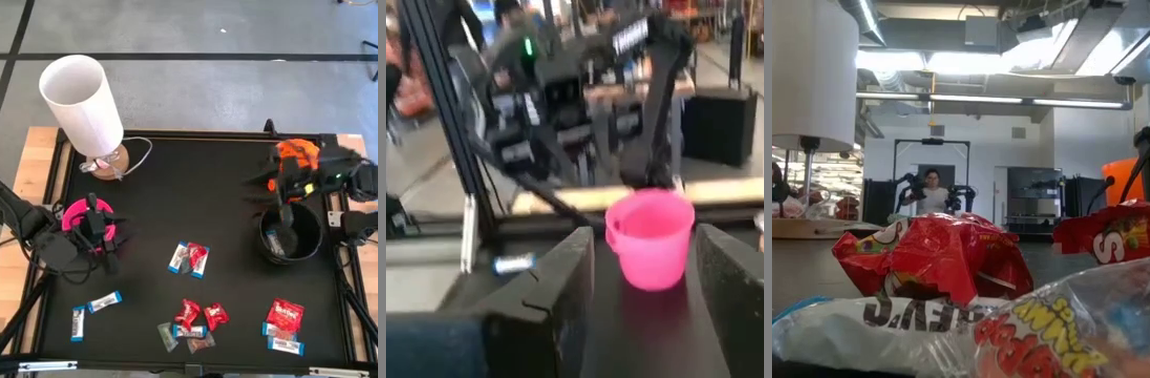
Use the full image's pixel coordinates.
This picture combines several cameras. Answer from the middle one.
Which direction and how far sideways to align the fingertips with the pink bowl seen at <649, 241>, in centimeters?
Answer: right 4.8 cm
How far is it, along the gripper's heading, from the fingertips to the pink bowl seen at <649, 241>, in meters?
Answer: 0.348 m
